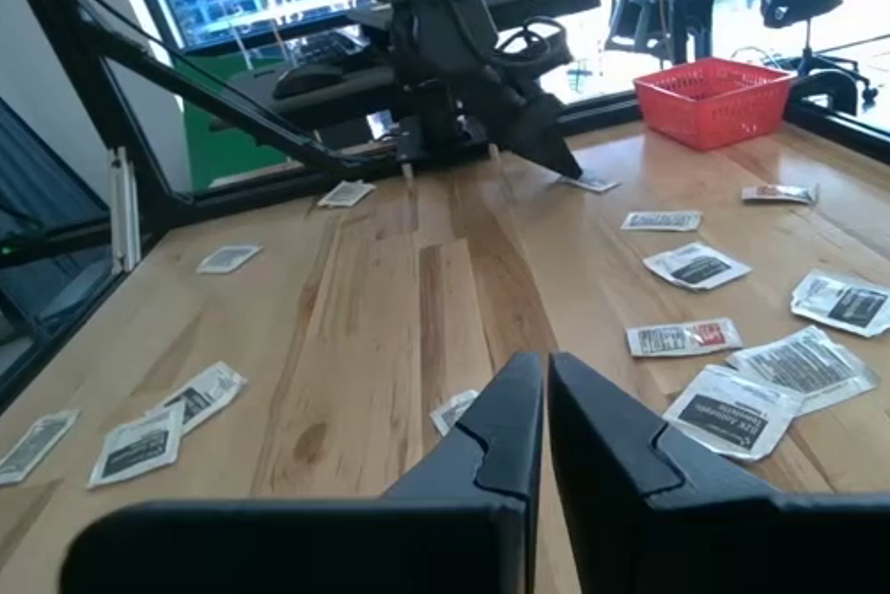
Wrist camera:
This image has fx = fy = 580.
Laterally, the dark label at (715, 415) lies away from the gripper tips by 9.7 cm to the right.
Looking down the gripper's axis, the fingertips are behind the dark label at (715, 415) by 14.6 cm.
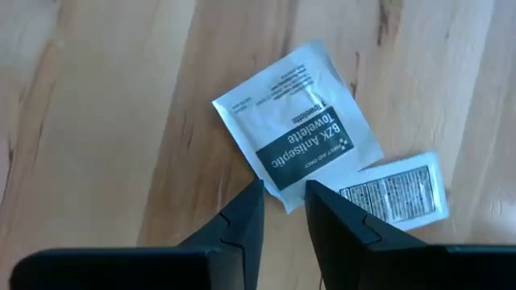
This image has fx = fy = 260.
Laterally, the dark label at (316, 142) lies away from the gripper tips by 1.0 cm to the right.
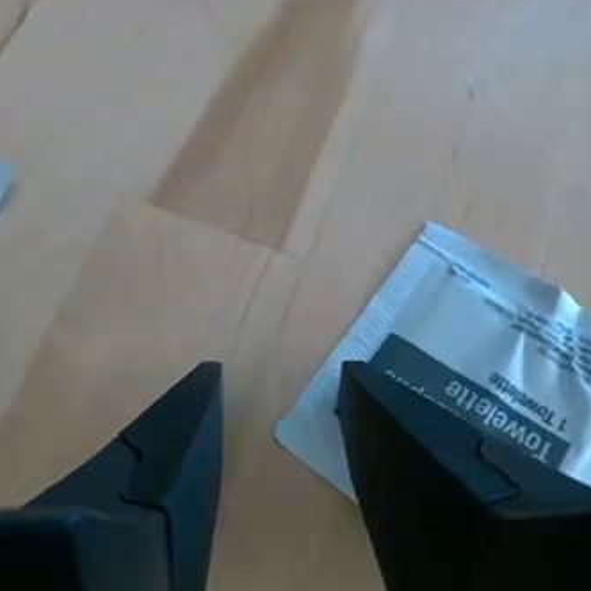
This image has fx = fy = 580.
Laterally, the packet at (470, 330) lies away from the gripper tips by 2.6 cm to the right.
